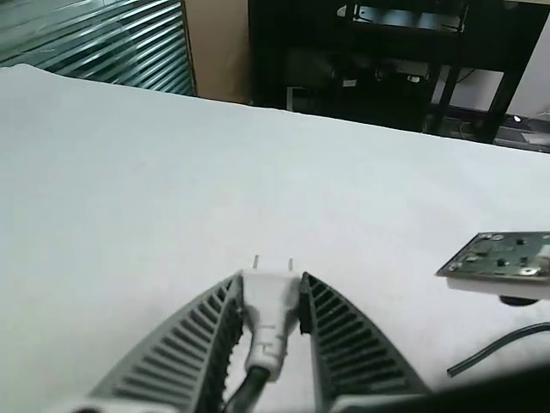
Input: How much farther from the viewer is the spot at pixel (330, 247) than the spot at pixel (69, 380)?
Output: 68 millimeters
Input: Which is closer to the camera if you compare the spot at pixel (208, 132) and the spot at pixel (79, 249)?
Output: The spot at pixel (79, 249)
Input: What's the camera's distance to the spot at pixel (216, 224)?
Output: 266 millimeters
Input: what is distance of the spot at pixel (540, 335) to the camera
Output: 226 millimeters
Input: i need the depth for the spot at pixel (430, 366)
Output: 208 millimeters
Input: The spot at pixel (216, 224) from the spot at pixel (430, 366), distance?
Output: 152 millimeters
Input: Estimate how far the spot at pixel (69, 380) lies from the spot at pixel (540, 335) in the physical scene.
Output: 258 millimeters
